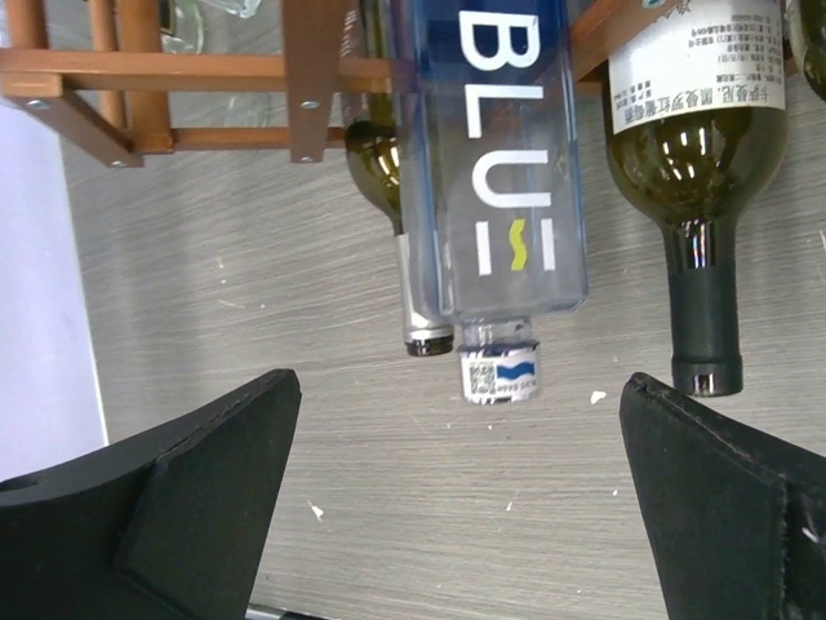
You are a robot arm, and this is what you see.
nearer jaws the rack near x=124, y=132 vs the labelled wine bottle near x=695, y=93 = The labelled wine bottle
